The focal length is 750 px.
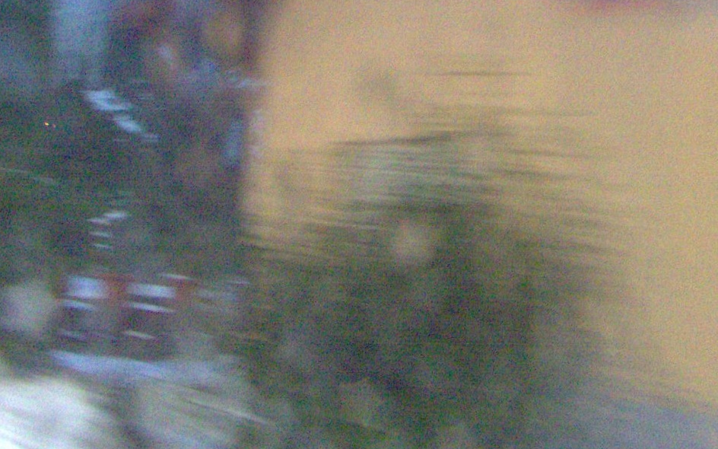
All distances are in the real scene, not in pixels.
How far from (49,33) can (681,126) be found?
31.2 ft

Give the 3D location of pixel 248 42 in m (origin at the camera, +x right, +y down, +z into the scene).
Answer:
(-1.17, -1.83, 7.82)

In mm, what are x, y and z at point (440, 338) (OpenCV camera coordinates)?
(310, 421, 2918)

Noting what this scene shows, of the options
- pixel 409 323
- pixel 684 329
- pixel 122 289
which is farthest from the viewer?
pixel 122 289

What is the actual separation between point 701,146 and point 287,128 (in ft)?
11.6

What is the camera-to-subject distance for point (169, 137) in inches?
522

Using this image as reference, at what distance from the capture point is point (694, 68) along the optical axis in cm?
477

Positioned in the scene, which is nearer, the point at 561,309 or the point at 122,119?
the point at 561,309

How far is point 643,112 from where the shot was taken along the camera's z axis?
4.93 meters

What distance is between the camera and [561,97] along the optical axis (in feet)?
17.4

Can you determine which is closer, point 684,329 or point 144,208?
point 684,329

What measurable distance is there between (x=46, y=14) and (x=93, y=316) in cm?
529

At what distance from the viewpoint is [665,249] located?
4.77 m

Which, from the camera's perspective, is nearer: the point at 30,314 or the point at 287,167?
the point at 30,314

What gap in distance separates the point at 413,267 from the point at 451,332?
1.19 feet

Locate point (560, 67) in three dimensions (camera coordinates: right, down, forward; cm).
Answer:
(138, -104, 531)

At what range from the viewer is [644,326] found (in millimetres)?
4792

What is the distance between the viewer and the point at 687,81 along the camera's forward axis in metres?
4.78

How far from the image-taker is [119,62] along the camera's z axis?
557 inches

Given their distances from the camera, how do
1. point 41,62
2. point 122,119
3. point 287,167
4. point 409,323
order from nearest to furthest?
point 409,323, point 287,167, point 41,62, point 122,119

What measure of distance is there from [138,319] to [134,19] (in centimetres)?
356

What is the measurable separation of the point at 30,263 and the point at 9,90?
5944 mm

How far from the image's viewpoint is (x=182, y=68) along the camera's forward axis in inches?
582
